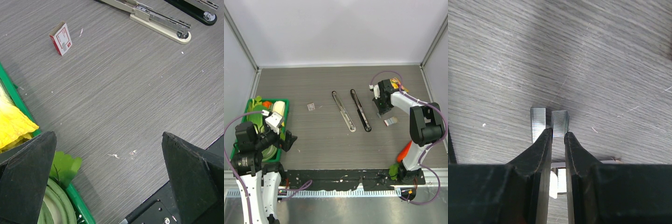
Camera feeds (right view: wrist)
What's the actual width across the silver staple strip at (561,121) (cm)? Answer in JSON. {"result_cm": 1.5}
